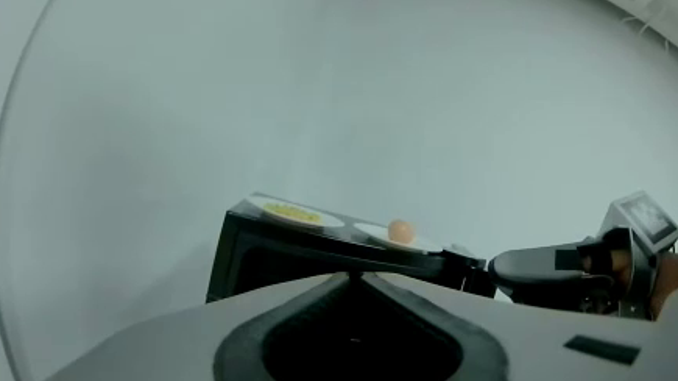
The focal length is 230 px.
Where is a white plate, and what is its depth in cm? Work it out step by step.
Location: (328, 222)
Endpoints: (249, 202), (341, 226)
Size in the image = √((341 - 249)² + (226 - 202)²) = 95 px
True size ≈ 14.6 cm
Distance from the camera = focal length · true size / size in the image = 230 · 14.6 / 95 = 35.3 cm
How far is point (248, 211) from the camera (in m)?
0.29
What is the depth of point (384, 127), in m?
1.04
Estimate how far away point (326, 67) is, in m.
1.13
